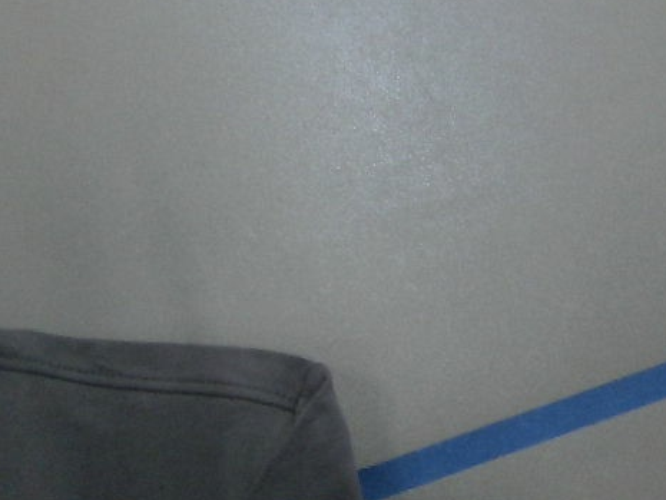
How far from the camera would you say the spot at pixel <489, 337> is?
1: 11.3 cm 2: 3.1 cm 3: 21.5 cm 4: 5.9 cm
3
Assess if the spot at pixel <605, 255> is at a larger distance from the camera than the spot at pixel <111, 29>.
1: Yes 2: No
2
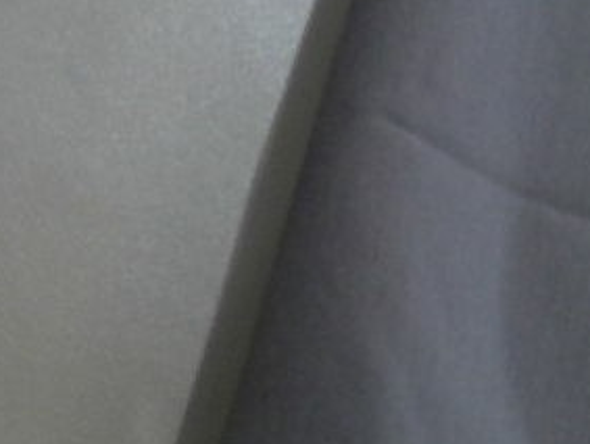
How far from the camera would you say the spot at pixel <55, 422> is?
1: 9.0 cm 2: 25.4 cm 3: 15.1 cm
3
Assess if the spot at pixel <86, 407> is at a larger distance from the camera than the spot at pixel <451, 34>.
1: Yes 2: No
2
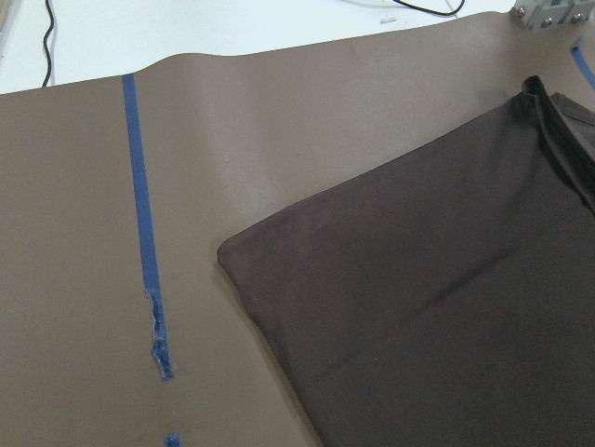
How far from the camera would you say the spot at pixel <301, 371> is?
1: 8.6 cm 2: 18.3 cm 3: 12.6 cm 4: 26.5 cm
4
Assess if the spot at pixel <538, 136> is at a larger distance from the camera than the spot at pixel <419, 367>.
1: No 2: Yes
2
